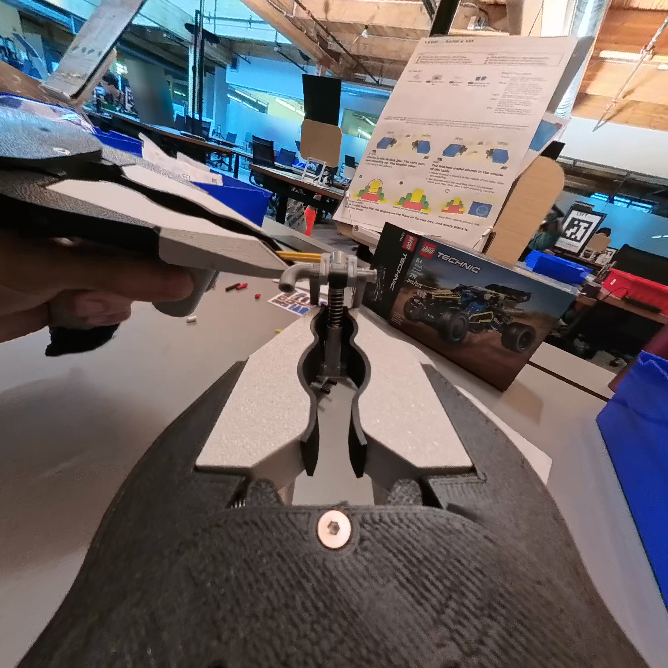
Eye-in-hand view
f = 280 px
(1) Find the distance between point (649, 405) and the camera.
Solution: Point (649, 405) sits about 0.29 metres away.
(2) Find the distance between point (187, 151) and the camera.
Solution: Point (187, 151) sits about 3.10 metres away.
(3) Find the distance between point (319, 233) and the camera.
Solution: Point (319, 233) sits about 4.40 metres away.
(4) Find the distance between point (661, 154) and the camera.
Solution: Point (661, 154) sits about 4.53 metres away.
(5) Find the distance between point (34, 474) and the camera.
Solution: Point (34, 474) sits about 0.15 metres away.
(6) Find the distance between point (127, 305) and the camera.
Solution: Point (127, 305) sits about 0.17 metres away.
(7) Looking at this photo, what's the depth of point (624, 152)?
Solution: That's 4.76 metres.
